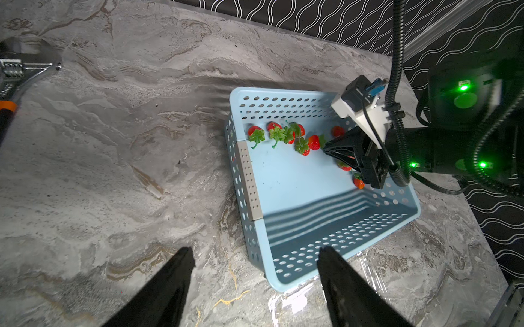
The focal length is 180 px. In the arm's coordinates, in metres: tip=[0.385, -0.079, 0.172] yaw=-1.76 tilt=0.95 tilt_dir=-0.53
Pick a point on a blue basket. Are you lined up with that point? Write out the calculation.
Blue basket: pixel (304, 208)
Going straight down, the gripper lands at: (205, 247)
Gap right in the picture ≈ 0.157 m
Gap up in the picture ≈ 0.053 m
Picture right, in the arm's axes = (cos(yaw), sin(yaw)) = (cos(-1.76), sin(-1.76)) = (-0.188, -0.982)
Picture up, in the arm's axes = (-sin(yaw), cos(yaw)) = (0.982, -0.188)
Move = gap right · picture right + gap up · picture up = 0.157 · (-0.188, -0.982) + 0.053 · (0.982, -0.188) = (0.023, -0.164) m
Goal = tip + move = (0.385, -0.079) + (0.023, -0.164) = (0.408, -0.243) m
Distance to move = √(0.023² + (-0.164)²) = 0.166 m
Lined up (within 0.02 m)? 0.166 ≥ 0.02, so no
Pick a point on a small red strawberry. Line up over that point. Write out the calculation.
Small red strawberry: pixel (342, 165)
Going straight down, the gripper lands at: (205, 247)
Gap right in the picture ≈ 0.247 m
Gap up in the picture ≈ 0.133 m
Picture right, in the arm's axes = (cos(yaw), sin(yaw)) = (cos(-1.76), sin(-1.76)) = (-0.188, -0.982)
Picture up, in the arm's axes = (-sin(yaw), cos(yaw)) = (0.982, -0.188)
Move = gap right · picture right + gap up · picture up = 0.247 · (-0.188, -0.982) + 0.133 · (0.982, -0.188) = (0.084, -0.268) m
Goal = tip + move = (0.385, -0.079) + (0.084, -0.268) = (0.469, -0.347) m
Distance to move = √(0.084² + (-0.268)²) = 0.281 m
Lined up before the move (within 0.02 m)? 0.281 ≥ 0.02, so no
